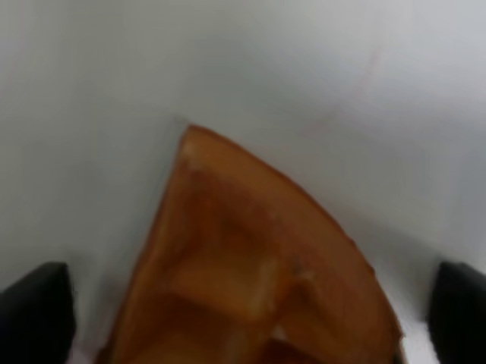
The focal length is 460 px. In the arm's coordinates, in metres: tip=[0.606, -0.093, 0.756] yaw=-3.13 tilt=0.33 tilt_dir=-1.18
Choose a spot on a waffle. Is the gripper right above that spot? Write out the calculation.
Waffle: pixel (250, 280)
Going straight down, the gripper lands at: (254, 297)
Offset right in the picture ≈ 0.000 m
Offset up in the picture ≈ 0.011 m
Picture right, in the arm's axes = (cos(yaw), sin(yaw)) = (cos(-3.13), sin(-3.13)) = (-1.000, -0.012)
Picture up, in the arm's axes = (-sin(yaw), cos(yaw)) = (0.012, -1.000)
Move = offset right · picture right + offset up · picture up = 0.000 · (-1.000, -0.012) + 0.011 · (0.012, -1.000) = (0.000, -0.011) m
New position = tip + move = (0.606, -0.093) + (0.000, -0.011) = (0.606, -0.104) m
Length of the move = √(0.000² + (-0.011)²) = 0.011 m
Lined up (within 0.02 m)? 0.011 < 0.02, so yes
